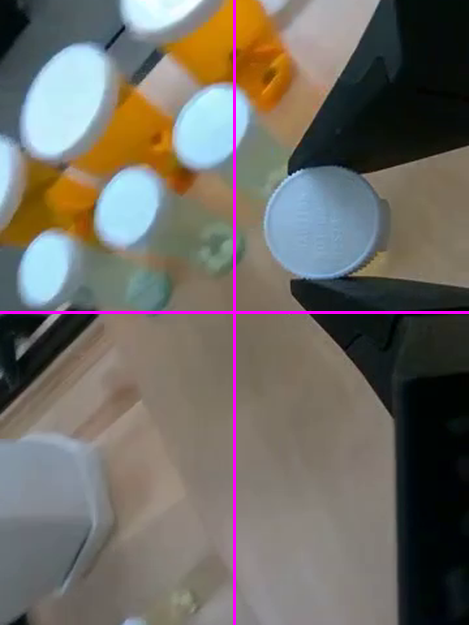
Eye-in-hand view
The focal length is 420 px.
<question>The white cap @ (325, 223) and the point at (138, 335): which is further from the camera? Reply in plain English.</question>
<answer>The point at (138, 335) lies farther out.</answer>
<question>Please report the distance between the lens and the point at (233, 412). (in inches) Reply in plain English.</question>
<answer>That's 6.9 in.</answer>
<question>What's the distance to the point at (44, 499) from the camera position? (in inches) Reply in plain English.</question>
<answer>The camera is 13.1 in from the point at (44, 499).</answer>
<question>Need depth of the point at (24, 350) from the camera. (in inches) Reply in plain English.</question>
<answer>The depth is 17.5 in.</answer>
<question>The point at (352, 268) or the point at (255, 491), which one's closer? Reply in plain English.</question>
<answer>Pretty sure it's the point at (352, 268).</answer>
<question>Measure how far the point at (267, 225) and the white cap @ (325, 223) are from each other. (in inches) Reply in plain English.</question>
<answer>About 0.5 in.</answer>
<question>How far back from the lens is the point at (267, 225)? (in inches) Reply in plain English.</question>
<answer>3.8 in.</answer>
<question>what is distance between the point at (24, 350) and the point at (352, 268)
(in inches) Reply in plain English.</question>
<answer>I get 17.0 in.</answer>
